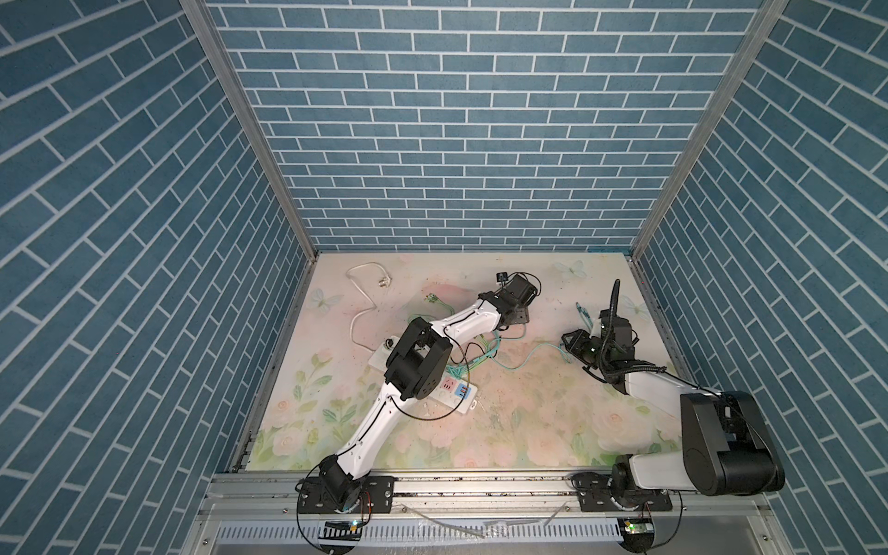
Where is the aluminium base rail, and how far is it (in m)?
(531, 509), 0.744 m
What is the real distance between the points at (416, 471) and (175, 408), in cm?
51.7
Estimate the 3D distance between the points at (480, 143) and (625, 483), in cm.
88.3
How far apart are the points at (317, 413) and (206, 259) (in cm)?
45.1
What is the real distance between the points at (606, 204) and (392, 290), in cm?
76.0
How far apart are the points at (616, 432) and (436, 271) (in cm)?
71.4
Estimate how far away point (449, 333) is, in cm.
63.7
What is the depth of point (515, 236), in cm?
122.8
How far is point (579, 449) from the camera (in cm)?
82.0
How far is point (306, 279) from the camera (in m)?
1.228
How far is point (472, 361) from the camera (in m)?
0.954
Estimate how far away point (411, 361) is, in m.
0.633
